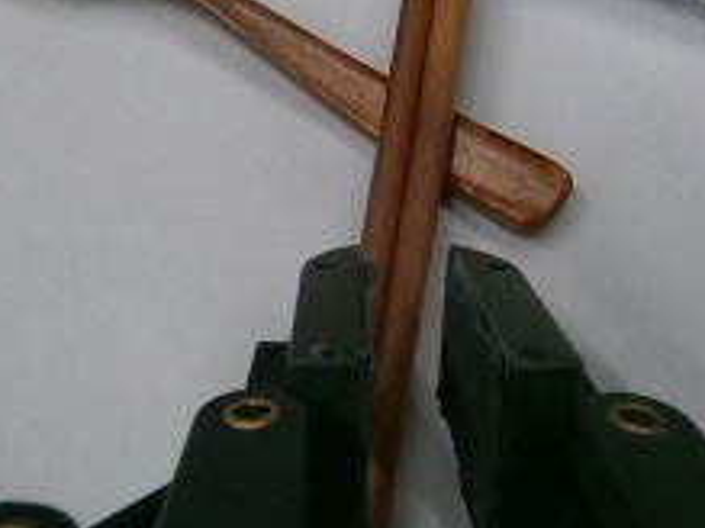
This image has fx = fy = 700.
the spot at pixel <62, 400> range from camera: 129 millimeters
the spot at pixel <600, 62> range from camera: 151 millimeters
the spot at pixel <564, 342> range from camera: 74 millimeters
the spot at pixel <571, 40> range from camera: 154 millimeters
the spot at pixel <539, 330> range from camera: 77 millimeters
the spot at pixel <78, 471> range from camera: 123 millimeters
